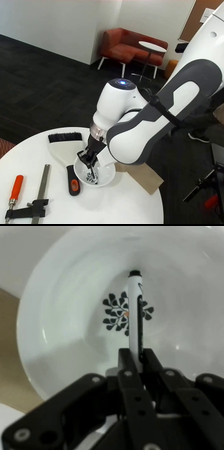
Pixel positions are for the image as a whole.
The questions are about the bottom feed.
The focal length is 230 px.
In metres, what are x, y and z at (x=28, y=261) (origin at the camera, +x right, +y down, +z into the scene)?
(-0.064, -0.058, 0.169)

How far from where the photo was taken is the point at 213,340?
0.169 m

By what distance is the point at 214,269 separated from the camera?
15.1 cm

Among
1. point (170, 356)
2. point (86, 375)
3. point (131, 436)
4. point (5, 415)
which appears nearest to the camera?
point (131, 436)

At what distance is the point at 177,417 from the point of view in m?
0.098

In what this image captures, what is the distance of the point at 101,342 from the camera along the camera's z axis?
20.0cm

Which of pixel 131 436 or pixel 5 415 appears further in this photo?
pixel 5 415

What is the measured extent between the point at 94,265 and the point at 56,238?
0.034 metres

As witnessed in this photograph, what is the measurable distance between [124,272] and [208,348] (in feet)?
0.277

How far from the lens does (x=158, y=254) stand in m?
0.166

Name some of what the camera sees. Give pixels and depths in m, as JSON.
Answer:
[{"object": "white bowl", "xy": [222, 319], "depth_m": 0.161}, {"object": "marker", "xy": [134, 316], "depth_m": 0.166}]

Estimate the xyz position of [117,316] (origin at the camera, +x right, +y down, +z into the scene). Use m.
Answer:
(0.004, -0.018, 0.192)

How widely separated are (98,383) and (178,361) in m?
0.099

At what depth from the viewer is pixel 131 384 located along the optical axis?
11.5 centimetres

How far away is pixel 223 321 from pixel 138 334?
0.187ft

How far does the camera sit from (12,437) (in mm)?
78

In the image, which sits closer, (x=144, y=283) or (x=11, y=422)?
(x=144, y=283)

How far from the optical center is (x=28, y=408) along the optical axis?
8.60 inches
